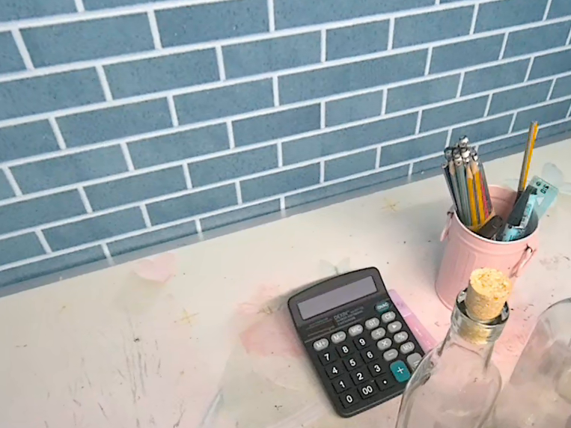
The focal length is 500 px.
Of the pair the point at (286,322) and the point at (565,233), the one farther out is the point at (565,233).
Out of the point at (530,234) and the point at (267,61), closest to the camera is the point at (530,234).
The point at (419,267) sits 64 centimeters from the camera.
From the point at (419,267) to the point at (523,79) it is 35 centimeters.
